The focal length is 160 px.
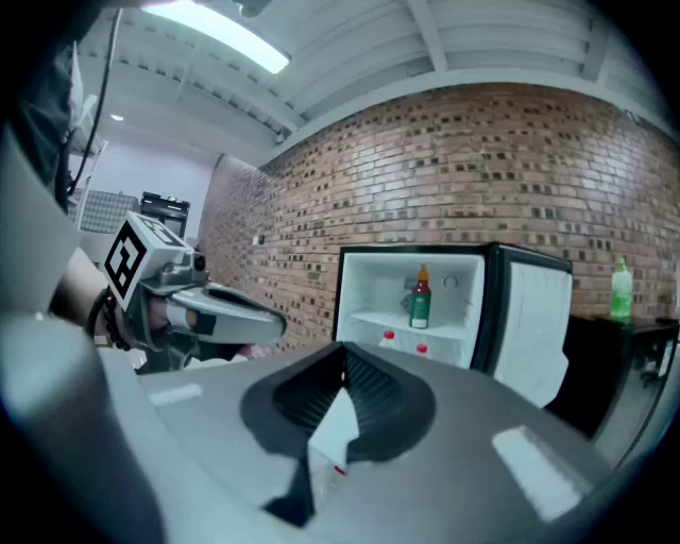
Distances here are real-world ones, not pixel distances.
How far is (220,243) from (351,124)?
2978 millimetres

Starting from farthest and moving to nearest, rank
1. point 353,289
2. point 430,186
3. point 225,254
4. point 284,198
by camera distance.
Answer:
point 225,254 → point 284,198 → point 430,186 → point 353,289

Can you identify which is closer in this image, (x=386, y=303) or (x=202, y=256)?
(x=202, y=256)

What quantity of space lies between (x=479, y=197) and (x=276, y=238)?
1529mm

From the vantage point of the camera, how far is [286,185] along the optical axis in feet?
4.795

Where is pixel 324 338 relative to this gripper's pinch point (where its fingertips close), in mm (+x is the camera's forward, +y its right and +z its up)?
(911, -109, -431)

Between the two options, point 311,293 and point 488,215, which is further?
point 311,293

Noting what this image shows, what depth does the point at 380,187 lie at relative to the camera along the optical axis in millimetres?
876

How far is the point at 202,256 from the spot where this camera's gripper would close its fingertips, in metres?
0.154

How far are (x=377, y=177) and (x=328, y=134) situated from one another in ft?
2.565

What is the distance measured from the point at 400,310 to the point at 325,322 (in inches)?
22.98

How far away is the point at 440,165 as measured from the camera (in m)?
0.682

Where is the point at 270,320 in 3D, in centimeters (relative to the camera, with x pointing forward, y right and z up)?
(13.0, -6.2, -4.7)

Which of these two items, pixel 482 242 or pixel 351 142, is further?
pixel 351 142

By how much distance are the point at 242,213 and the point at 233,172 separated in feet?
5.843

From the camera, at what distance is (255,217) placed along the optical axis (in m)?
1.794

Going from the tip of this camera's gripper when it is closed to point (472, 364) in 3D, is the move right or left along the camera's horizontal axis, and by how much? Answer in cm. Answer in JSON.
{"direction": "right", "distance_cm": 30.1}

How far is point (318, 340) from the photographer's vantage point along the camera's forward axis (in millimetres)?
1049

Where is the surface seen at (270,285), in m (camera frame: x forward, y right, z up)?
(1.438, -0.676, -0.180)

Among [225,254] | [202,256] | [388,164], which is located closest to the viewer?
[202,256]

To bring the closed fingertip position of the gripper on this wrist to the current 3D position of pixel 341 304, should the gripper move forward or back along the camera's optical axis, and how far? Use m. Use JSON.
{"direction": "forward", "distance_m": 0.396}

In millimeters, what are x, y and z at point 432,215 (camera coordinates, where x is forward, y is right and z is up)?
(703, 445, 250)

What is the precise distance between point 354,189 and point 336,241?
362mm

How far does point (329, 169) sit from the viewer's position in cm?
113.2

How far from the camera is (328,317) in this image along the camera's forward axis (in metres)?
1.012

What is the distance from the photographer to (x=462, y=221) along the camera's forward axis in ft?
2.040

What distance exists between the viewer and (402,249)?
406mm
